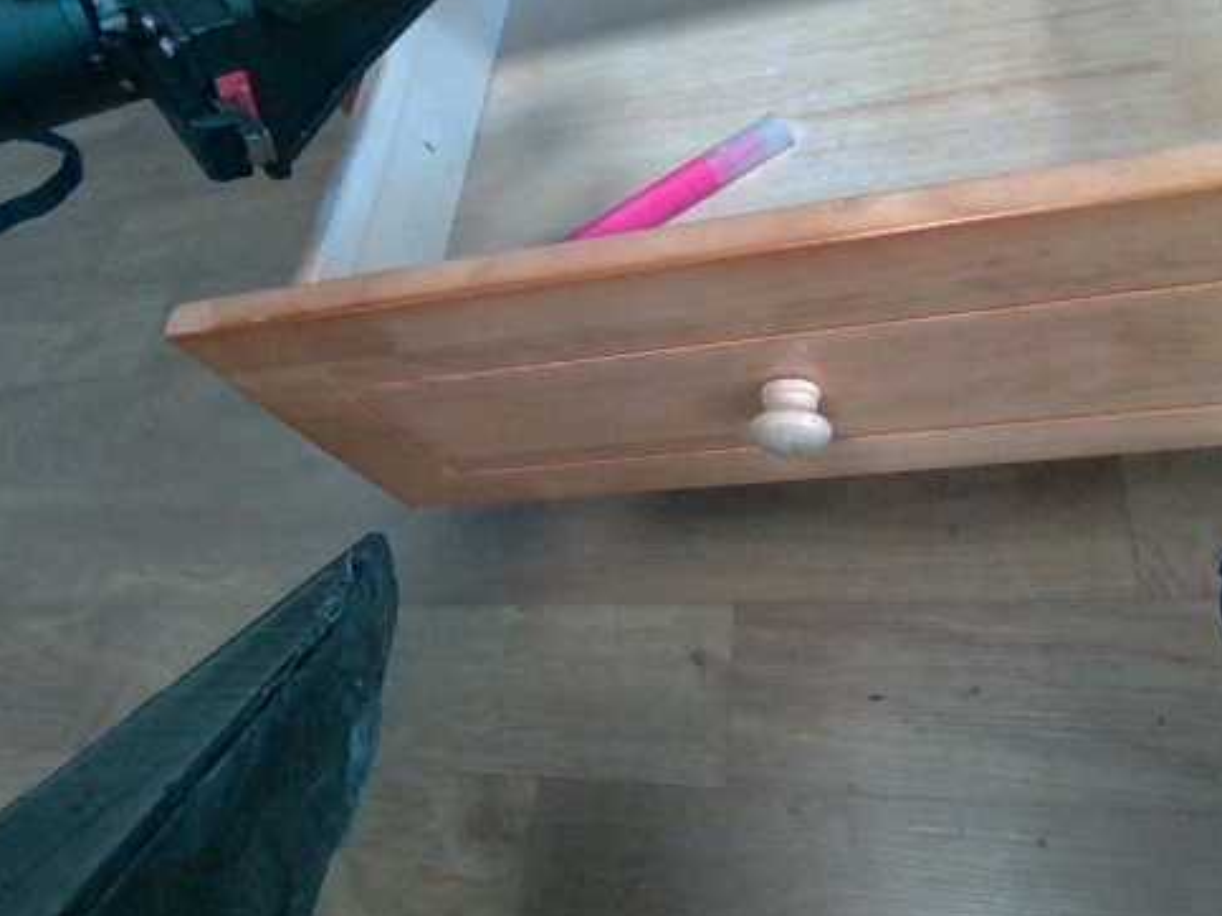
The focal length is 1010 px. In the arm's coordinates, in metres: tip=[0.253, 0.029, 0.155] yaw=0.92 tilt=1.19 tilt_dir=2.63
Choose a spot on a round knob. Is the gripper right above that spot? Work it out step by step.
Round knob: pixel (790, 421)
Where the gripper would land: below the picture
Offset right in the picture ≈ -0.038 m
Offset up in the picture ≈ 0.116 m
Picture right, in the arm's axes = (cos(yaw), sin(yaw)) = (cos(0.92), sin(0.92)) = (0.606, 0.796)
Picture up, in the arm's axes = (-sin(yaw), cos(yaw)) = (-0.796, 0.606)
Move = offset right × picture right + offset up × picture up = -0.038 × (0.606, 0.796) + 0.116 × (-0.796, 0.606) = (-0.115, 0.040) m
Goal = tip + move = (0.253, 0.029) + (-0.115, 0.040) = (0.138, 0.069) m
Length of the move = √((-0.115)² + 0.040²) = 0.122 m
Lined up (within 0.02 m)? 0.122 ≥ 0.02, so no
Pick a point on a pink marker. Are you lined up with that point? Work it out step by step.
Pink marker: pixel (681, 185)
Where the gripper would land: below the picture
Offset right in the picture ≈ -0.085 m
Offset up in the picture ≈ 0.253 m
Picture right, in the arm's axes = (cos(yaw), sin(yaw)) = (cos(0.92), sin(0.92)) = (0.606, 0.796)
Picture up, in the arm's axes = (-sin(yaw), cos(yaw)) = (-0.796, 0.606)
Move = offset right × picture right + offset up × picture up = -0.085 × (0.606, 0.796) + 0.253 × (-0.796, 0.606) = (-0.253, 0.086) m
Goal = tip + move = (0.253, 0.029) + (-0.253, 0.086) = (0.000, 0.115) m
Length of the move = √((-0.253)² + 0.086²) = 0.267 m
Lined up (within 0.02 m)? 0.267 ≥ 0.02, so no
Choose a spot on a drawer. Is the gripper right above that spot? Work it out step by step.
Drawer: pixel (1033, 350)
Where the gripper would land: below the picture
Offset right in the picture ≈ 0.034 m
Offset up in the picture ≈ 0.127 m
Picture right, in the arm's axes = (cos(yaw), sin(yaw)) = (cos(0.92), sin(0.92)) = (0.606, 0.796)
Picture up, in the arm's axes = (-sin(yaw), cos(yaw)) = (-0.796, 0.606)
Move = offset right × picture right + offset up × picture up = 0.034 × (0.606, 0.796) + 0.127 × (-0.796, 0.606) = (-0.080, 0.104) m
Goal = tip + move = (0.253, 0.029) + (-0.080, 0.104) = (0.173, 0.133) m
Length of the move = √((-0.080)² + 0.104²) = 0.131 m
Lined up (within 0.02 m)? 0.131 ≥ 0.02, so no
